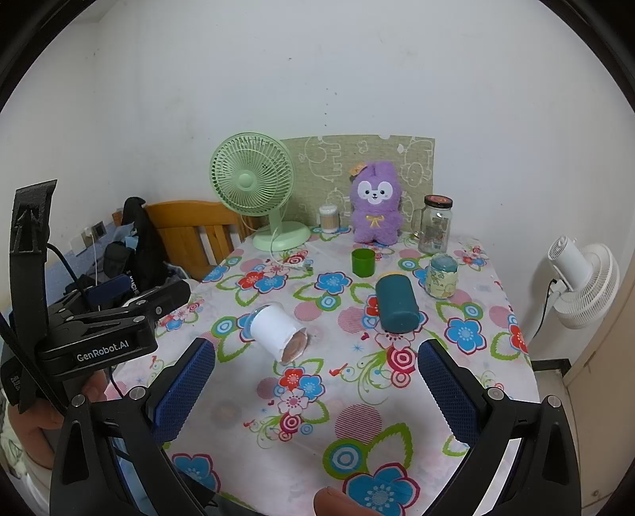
Prompt: 3.1 cm wide hole, the blue cup at pixel x=395, y=304 pass or not
Return a boolean.
Response: false

Prompt: distance between the blue cup at pixel x=395, y=304 and the table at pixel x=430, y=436? Use a full sentence.
Response: distance from the blue cup at pixel x=395, y=304 to the table is roughly 20.9 cm

Prompt: What depth does the camera see the green cup at pixel x=362, y=262 at? Use a full sentence.
Response: The camera's distance to the green cup at pixel x=362, y=262 comes out to 50.6 cm.

